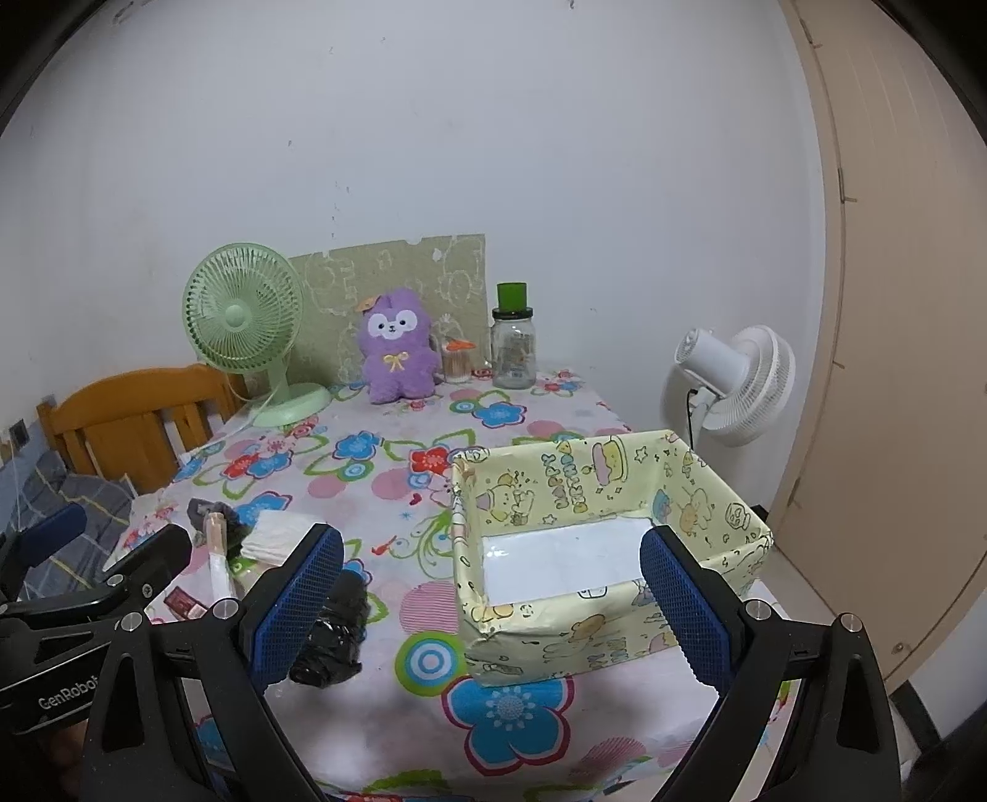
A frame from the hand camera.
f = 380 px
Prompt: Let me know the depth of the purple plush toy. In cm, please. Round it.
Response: ~64 centimeters.

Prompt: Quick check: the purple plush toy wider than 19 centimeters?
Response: No.

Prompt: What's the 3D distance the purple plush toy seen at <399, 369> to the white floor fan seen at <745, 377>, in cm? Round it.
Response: ~70 centimeters.

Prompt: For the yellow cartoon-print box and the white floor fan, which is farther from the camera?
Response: The white floor fan.

